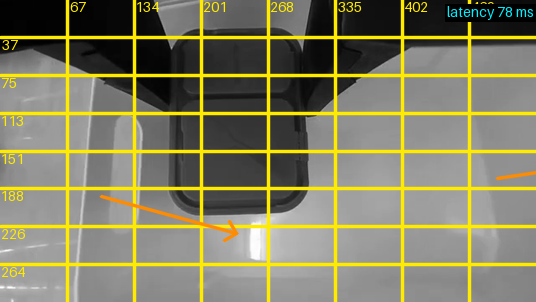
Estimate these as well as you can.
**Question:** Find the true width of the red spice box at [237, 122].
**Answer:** Just about 4.5 cm.

